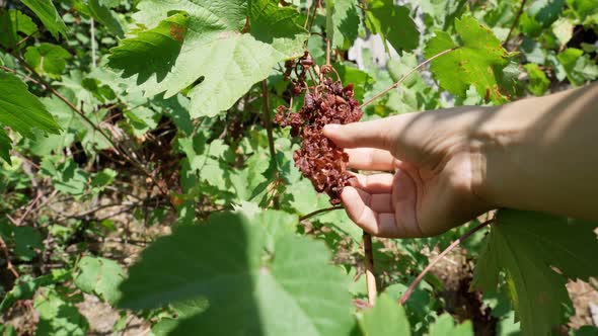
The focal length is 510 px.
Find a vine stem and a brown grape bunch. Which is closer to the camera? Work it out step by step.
Vine stem: pixel (90, 122), depth: about 58.6 cm
Brown grape bunch: pixel (313, 121), depth: about 42.2 cm
Comparison: 42.2 < 58.6
Closer: brown grape bunch
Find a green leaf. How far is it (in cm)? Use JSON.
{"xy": [469, 61], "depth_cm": 49.6}
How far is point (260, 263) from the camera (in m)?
0.285
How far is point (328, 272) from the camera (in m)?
0.275
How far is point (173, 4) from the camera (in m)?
0.392
